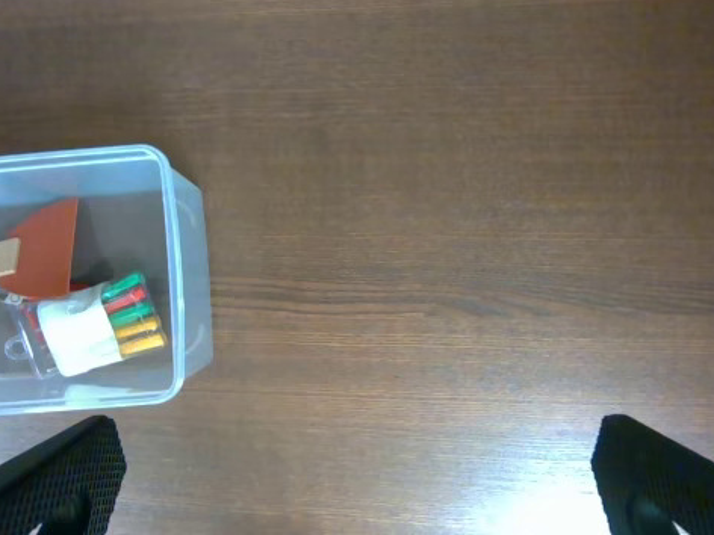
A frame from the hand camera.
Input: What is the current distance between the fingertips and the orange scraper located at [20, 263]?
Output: 17.3 in
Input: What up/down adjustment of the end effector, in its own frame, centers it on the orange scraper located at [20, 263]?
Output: down by 4.2 in
